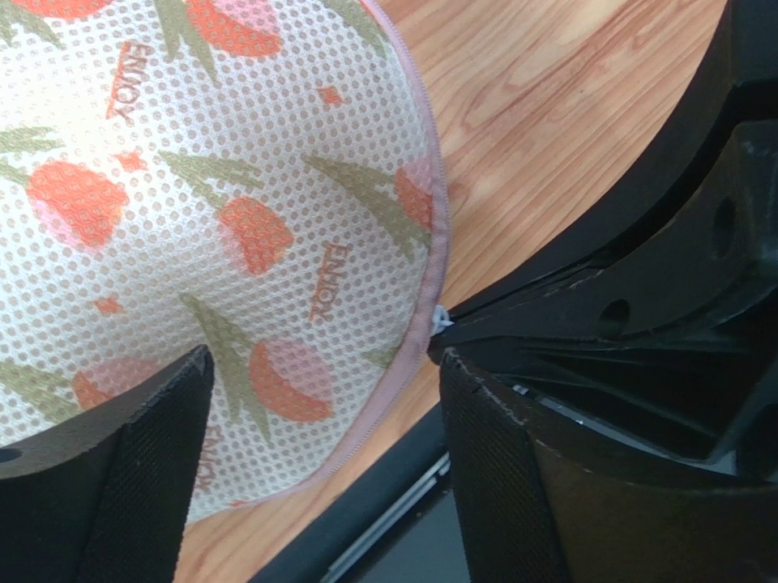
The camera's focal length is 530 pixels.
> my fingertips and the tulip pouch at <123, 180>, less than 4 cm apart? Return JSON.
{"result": false}
